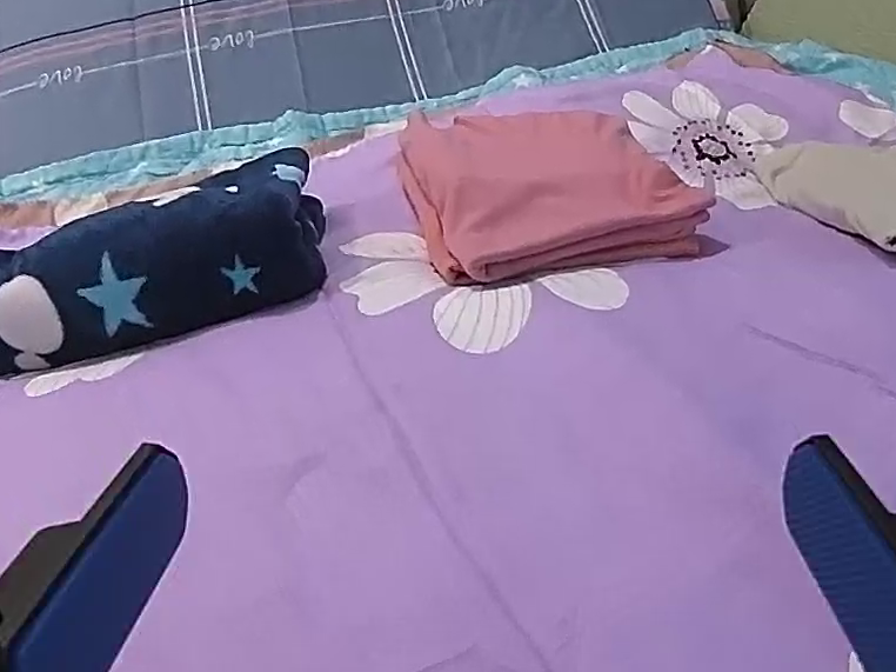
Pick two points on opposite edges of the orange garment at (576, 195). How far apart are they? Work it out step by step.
Actual size ≈ 24.7 cm
Endpoints: (408, 199), (710, 193)
Apparent size = √((710 − 408)² + (199 − 193)²) = 302 px
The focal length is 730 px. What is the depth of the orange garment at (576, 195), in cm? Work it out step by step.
Depth = focal length × actual size ÷ apparent size = 730 × 24.7 ÷ 302 = 59.7 cm
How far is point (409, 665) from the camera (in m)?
0.253
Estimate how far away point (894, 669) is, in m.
0.070
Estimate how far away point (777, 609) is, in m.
0.256
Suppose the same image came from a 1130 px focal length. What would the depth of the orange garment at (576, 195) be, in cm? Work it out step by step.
Depth = focal length × actual size ÷ apparent size = 1130 × 24.7 ÷ 302 = 92.4 cm
